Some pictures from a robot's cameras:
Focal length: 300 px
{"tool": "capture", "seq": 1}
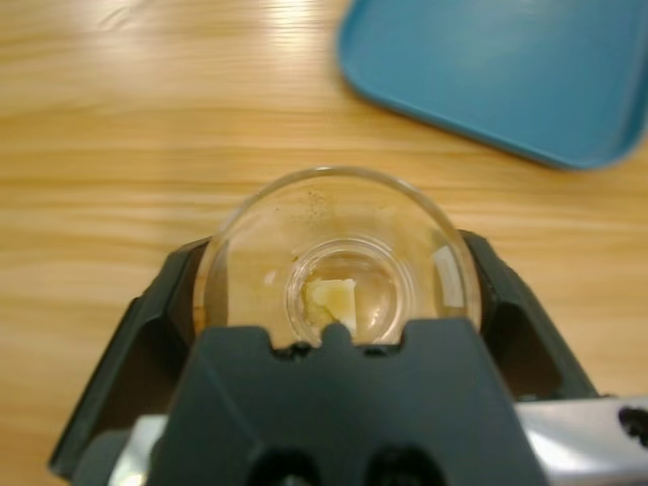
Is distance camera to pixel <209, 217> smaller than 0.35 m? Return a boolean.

True

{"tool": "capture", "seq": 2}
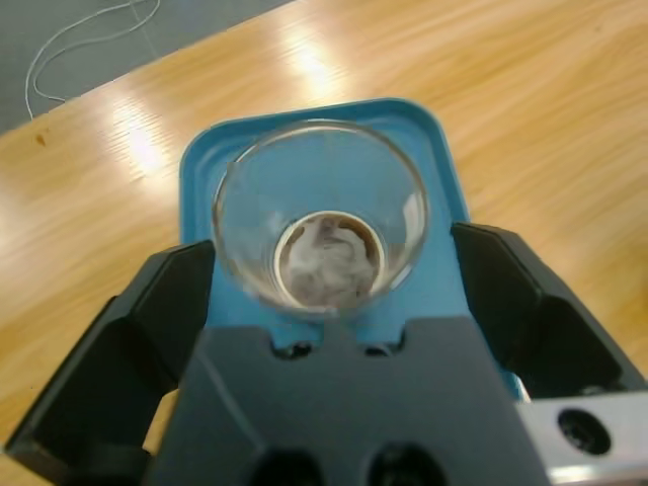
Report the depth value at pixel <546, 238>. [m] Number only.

0.183

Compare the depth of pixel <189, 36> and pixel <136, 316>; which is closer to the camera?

pixel <136, 316>

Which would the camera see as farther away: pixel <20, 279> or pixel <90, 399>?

pixel <20, 279>

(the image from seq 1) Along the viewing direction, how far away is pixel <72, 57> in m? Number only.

0.190

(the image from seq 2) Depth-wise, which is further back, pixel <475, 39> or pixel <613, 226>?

pixel <475, 39>

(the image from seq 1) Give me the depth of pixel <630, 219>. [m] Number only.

0.153

